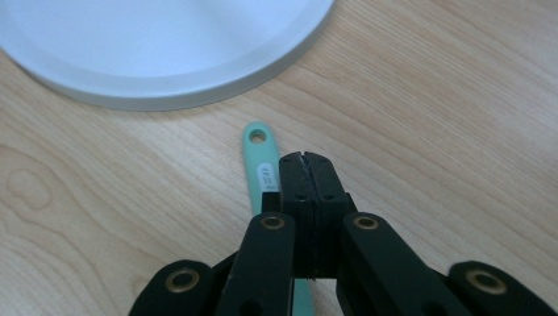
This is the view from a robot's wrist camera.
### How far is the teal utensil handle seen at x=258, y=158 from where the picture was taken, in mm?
The camera is 129 millimetres from the teal utensil handle seen at x=258, y=158.

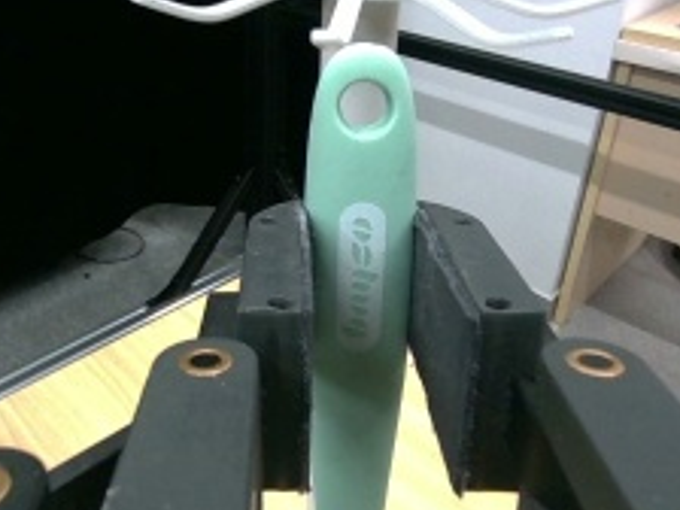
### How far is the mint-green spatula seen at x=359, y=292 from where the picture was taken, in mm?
The camera is 108 millimetres from the mint-green spatula seen at x=359, y=292.

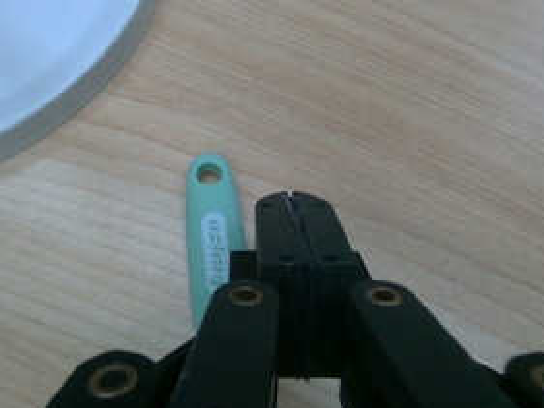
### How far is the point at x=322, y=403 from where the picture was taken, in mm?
The camera is 112 millimetres from the point at x=322, y=403.

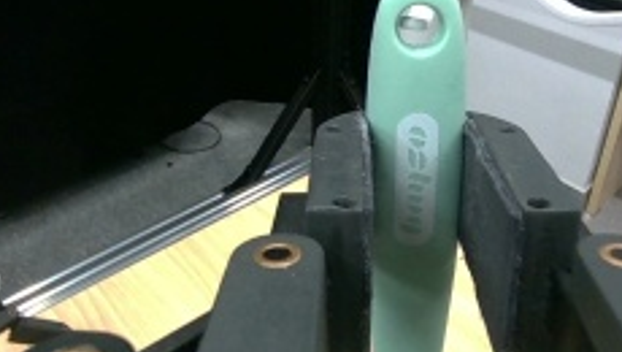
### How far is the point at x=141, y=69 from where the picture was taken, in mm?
The camera is 1606 millimetres from the point at x=141, y=69.

